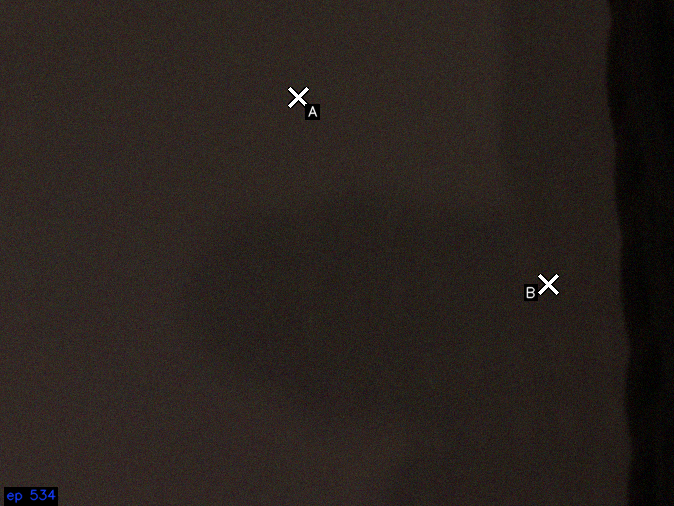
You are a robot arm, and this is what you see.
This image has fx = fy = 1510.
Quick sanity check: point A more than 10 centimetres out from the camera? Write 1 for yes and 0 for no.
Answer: 1
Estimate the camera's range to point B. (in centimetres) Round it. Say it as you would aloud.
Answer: Twenty-five centimetres
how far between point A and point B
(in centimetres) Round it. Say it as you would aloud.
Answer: Five centimetres
